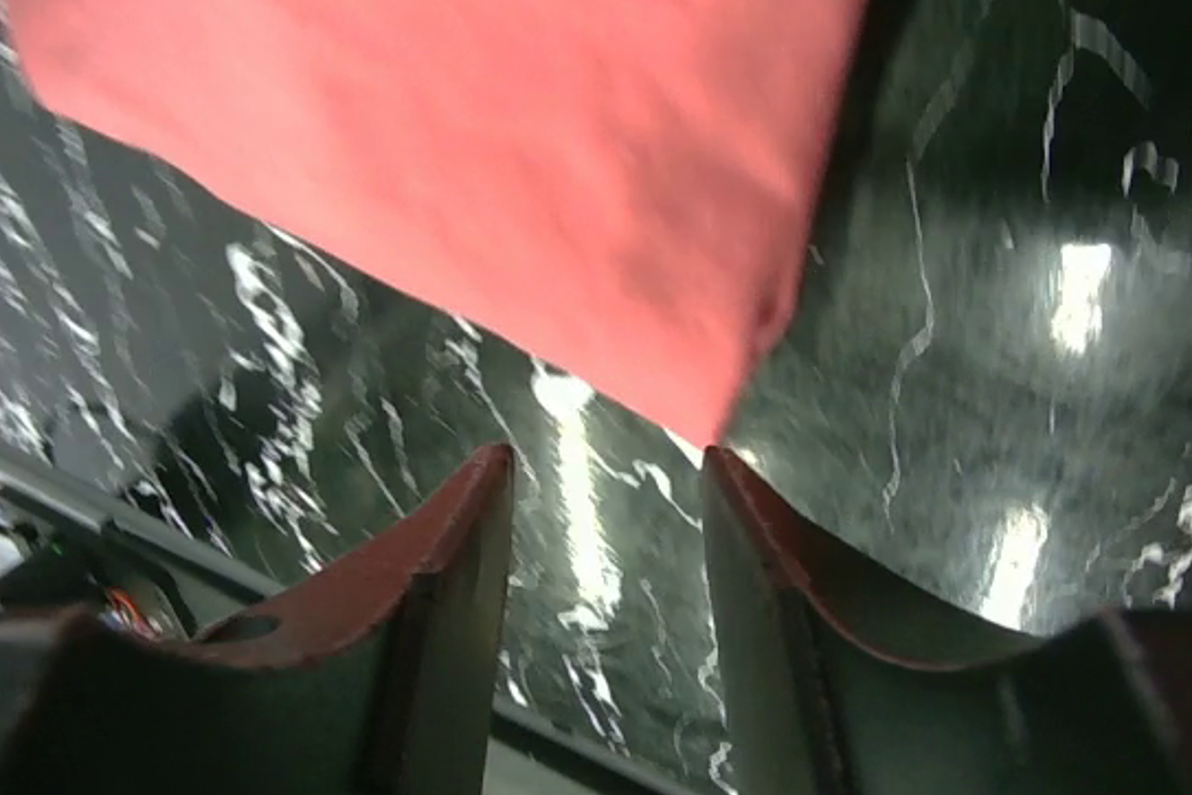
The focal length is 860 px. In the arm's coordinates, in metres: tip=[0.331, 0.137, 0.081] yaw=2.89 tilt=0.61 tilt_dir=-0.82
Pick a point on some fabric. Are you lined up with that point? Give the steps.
Fabric: at (510, 56)
Going straight down, the gripper lands at: (701, 357)
Offset right in the image: about -0.042 m
Offset up in the image: about 0.056 m
Image right, in the arm's axes = (cos(yaw), sin(yaw)) = (cos(2.89), sin(2.89)) = (-0.969, 0.249)
Image up, in the arm's axes = (-sin(yaw), cos(yaw)) = (-0.249, -0.969)
Move = offset right * image right + offset up * image up = -0.042 * (-0.969, 0.249) + 0.056 * (-0.249, -0.969) = (0.027, -0.065) m
Goal = tip + move = (0.331, 0.137) + (0.027, -0.065) = (0.358, 0.072) m
Distance to move = sqrt(0.027^2 + (-0.065)^2) = 0.070 m
Lined up (within 0.02 m)? 0.070 >= 0.02, so no
